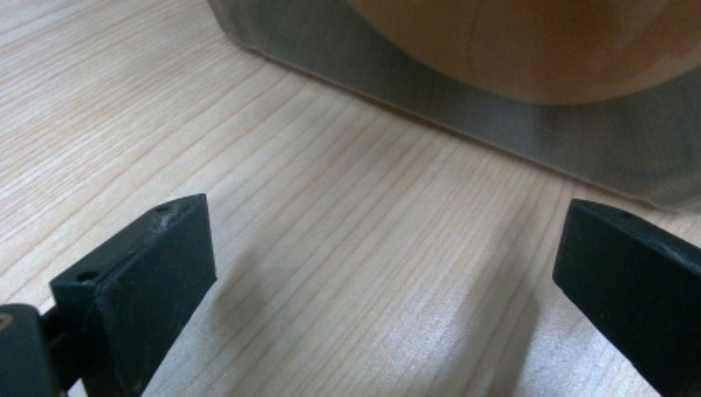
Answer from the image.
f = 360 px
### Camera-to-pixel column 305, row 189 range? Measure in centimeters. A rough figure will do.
12 centimetres

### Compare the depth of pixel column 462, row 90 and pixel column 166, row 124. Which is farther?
pixel column 166, row 124

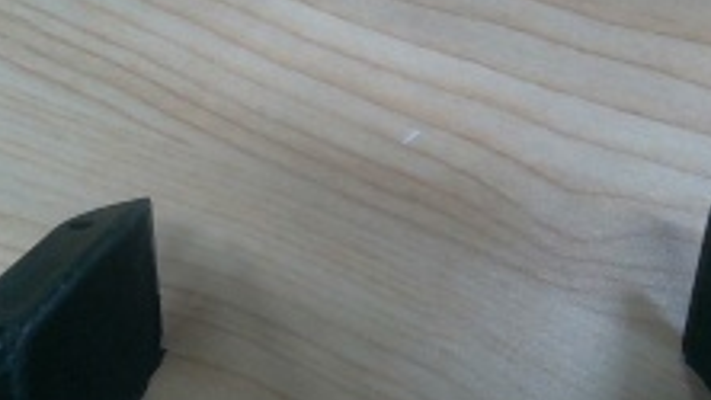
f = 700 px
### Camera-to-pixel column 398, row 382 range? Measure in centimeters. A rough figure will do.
10 centimetres

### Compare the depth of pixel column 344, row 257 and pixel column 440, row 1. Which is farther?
pixel column 440, row 1

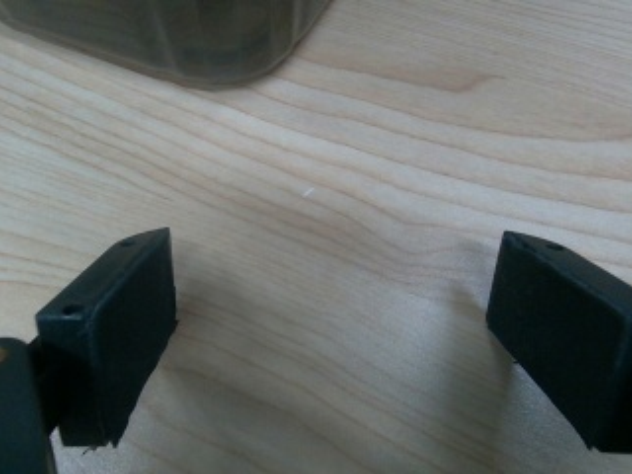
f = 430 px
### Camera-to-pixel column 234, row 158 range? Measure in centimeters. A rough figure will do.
12 centimetres

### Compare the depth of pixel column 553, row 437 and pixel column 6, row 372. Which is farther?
pixel column 553, row 437

